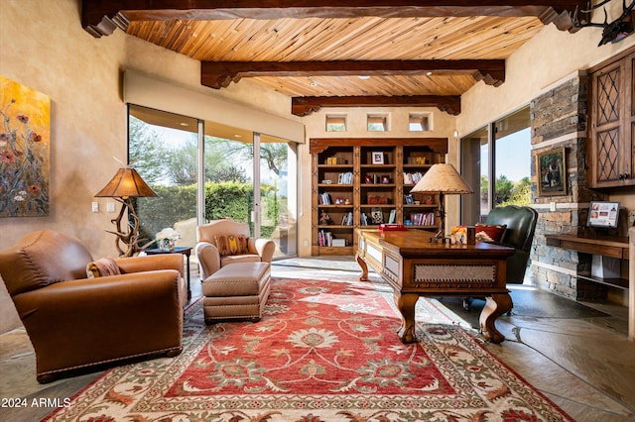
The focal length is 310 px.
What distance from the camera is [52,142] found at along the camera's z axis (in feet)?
9.70

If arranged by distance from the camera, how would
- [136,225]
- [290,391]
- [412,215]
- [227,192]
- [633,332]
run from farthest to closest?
[412,215] → [227,192] → [136,225] → [633,332] → [290,391]

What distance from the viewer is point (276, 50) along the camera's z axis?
4.51 metres

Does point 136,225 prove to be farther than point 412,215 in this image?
No

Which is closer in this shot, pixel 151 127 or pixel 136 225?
pixel 136 225

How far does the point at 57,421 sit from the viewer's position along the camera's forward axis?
1.48 meters

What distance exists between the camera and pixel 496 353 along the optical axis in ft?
7.09

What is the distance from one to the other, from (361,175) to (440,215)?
4.21 m

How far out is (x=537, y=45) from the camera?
13.5 ft

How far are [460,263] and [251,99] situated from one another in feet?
15.7

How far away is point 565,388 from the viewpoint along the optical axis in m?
1.73

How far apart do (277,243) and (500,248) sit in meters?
4.45

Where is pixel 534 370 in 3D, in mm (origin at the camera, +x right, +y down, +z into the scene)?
(1354, 1001, 1924)

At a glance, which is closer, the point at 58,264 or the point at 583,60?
the point at 58,264

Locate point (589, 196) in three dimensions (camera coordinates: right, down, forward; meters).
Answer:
(3.02, -0.16, 3.42)

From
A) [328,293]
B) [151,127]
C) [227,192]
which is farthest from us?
[227,192]

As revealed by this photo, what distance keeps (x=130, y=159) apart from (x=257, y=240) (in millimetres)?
1989

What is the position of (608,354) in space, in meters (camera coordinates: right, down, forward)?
(2.03, 1.00, 2.14)

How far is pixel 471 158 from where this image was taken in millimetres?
6219

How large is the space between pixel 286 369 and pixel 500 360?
55.9 inches

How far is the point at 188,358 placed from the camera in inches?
82.6

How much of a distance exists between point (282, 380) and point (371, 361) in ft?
1.99

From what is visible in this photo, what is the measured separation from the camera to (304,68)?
489 centimetres
